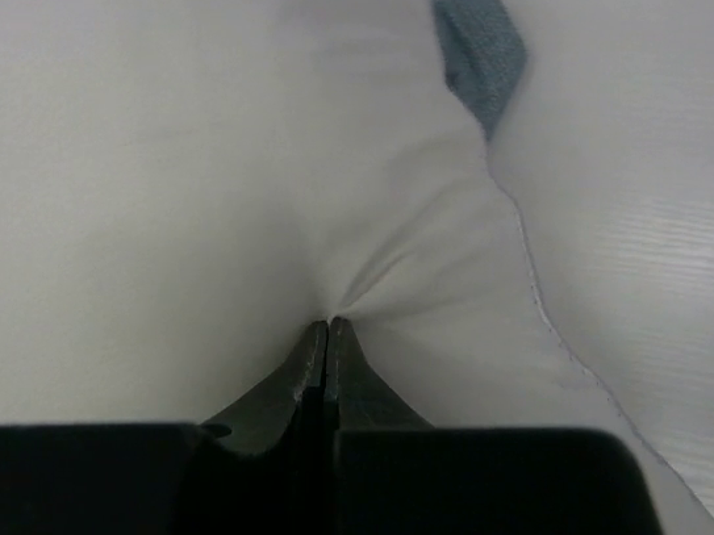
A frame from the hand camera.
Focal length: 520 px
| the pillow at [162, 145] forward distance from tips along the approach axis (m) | 0.11 |
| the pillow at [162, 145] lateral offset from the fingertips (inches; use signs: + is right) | -3 |
